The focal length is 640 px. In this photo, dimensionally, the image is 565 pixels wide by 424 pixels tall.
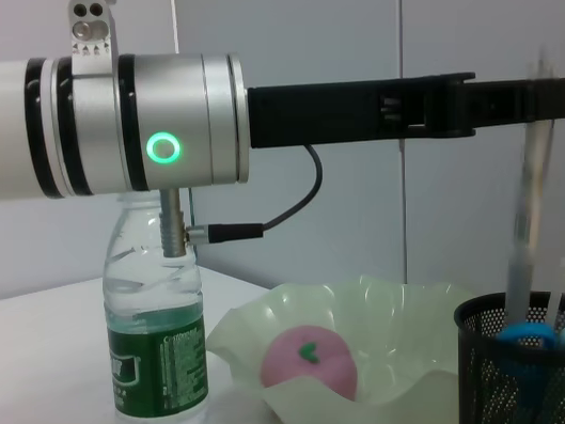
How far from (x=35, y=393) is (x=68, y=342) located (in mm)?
105

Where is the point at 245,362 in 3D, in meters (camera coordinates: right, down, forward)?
(-0.025, 0.102, 0.438)

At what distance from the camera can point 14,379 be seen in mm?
527

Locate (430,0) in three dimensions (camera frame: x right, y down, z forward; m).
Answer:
(0.113, -0.161, 0.496)

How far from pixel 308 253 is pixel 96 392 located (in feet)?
0.863

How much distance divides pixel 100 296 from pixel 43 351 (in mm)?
161

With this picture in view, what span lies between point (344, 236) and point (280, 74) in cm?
18.3

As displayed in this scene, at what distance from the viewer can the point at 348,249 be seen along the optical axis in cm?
61.8

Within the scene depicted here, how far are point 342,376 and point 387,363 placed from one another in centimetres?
9.1

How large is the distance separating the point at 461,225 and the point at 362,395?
15.1 centimetres

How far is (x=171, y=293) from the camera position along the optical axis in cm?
38.6

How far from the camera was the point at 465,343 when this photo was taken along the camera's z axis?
12.02 inches

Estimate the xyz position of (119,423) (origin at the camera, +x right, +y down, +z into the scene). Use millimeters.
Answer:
(-102, 133, 410)

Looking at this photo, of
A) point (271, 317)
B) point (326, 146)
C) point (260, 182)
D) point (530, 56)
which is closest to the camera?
point (530, 56)

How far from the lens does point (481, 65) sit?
0.466 metres

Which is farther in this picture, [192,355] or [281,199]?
[281,199]

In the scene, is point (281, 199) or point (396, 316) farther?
point (281, 199)

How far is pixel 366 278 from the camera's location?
541mm

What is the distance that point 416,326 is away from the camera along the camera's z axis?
20.20 inches

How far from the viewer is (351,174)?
23.51 inches

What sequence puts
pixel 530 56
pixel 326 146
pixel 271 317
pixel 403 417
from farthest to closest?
pixel 326 146, pixel 271 317, pixel 530 56, pixel 403 417

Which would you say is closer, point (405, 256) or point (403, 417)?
point (403, 417)

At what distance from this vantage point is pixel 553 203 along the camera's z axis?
0.435 metres
